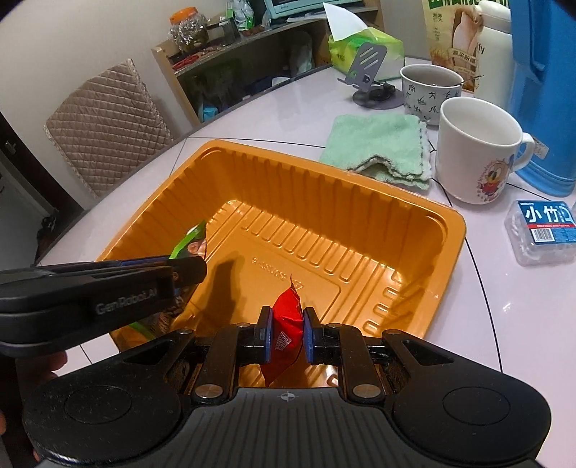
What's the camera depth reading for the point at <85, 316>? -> 6.6 centimetres
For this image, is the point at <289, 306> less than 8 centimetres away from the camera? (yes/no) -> No
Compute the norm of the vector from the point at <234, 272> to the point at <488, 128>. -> 29.5 centimetres
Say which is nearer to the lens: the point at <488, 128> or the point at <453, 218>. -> The point at <453, 218>
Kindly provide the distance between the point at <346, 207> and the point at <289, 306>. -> 10.8 centimetres
